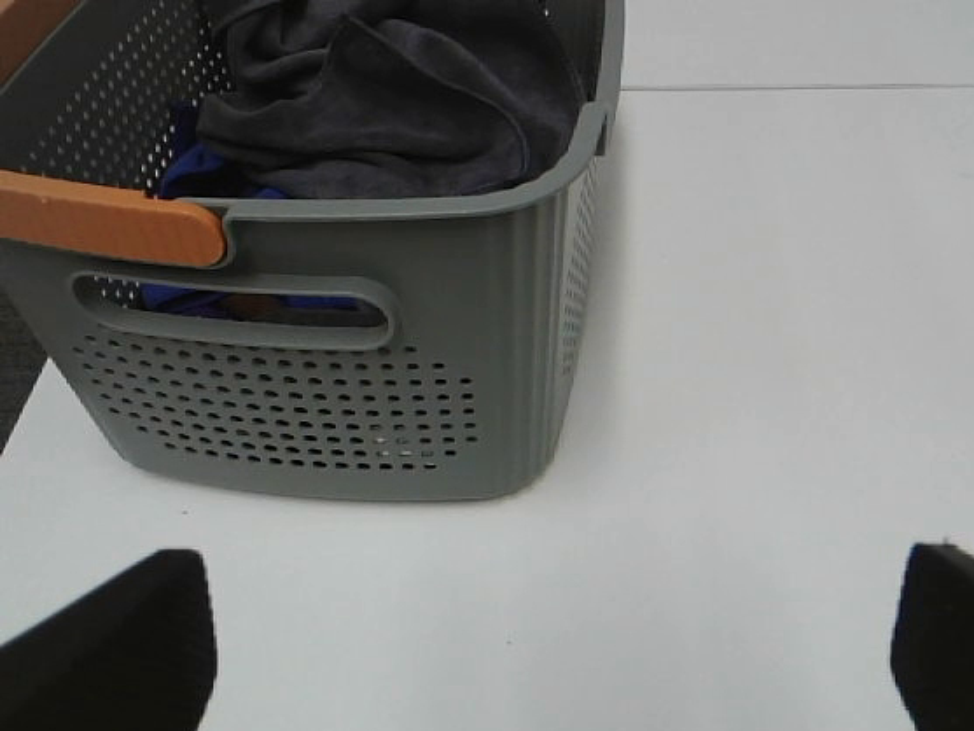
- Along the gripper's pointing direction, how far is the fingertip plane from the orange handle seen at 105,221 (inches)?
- 7.3 inches
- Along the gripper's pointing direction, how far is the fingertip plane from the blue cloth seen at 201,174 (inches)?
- 15.8 inches
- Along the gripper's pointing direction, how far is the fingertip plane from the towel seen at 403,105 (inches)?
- 15.9 inches
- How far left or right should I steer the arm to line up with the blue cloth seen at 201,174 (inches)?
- left by 7.6 inches
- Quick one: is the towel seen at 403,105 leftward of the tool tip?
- yes
